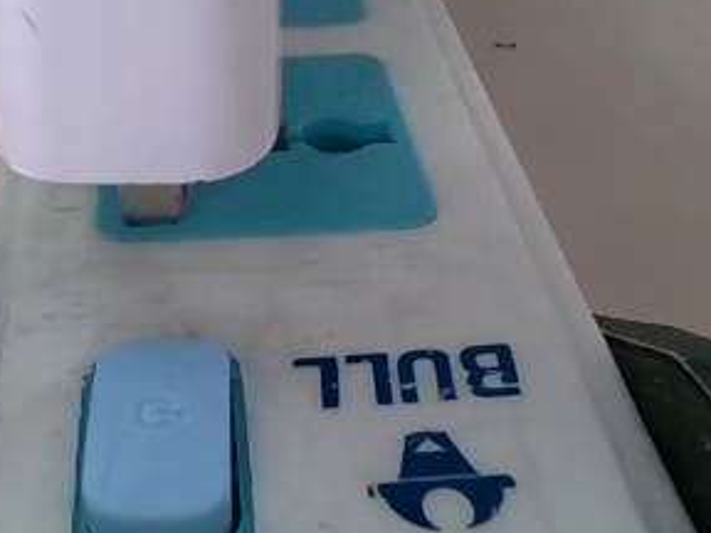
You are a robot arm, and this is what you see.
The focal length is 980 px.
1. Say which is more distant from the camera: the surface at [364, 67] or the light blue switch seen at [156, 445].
surface at [364, 67]
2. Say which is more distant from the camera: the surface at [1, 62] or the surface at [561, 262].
surface at [561, 262]
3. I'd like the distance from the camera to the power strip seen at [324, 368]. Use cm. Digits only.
8.1
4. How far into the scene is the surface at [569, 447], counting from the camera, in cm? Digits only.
7.7
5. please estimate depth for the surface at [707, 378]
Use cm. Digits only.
8.0
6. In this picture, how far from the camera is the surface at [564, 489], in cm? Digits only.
7.4
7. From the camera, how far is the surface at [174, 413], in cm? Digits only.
7.2
